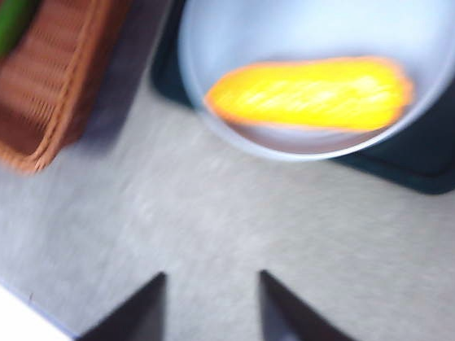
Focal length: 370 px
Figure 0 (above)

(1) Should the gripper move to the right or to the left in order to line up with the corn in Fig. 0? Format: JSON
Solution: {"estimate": "right"}
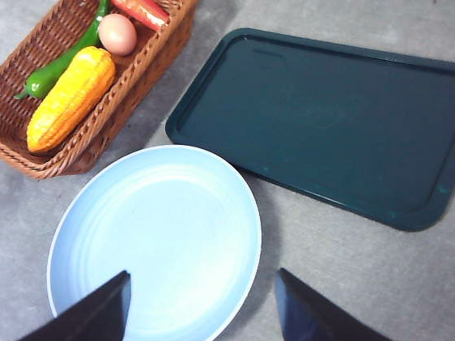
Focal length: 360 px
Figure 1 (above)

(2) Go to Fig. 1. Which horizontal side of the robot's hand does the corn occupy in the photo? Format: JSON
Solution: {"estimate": "left"}
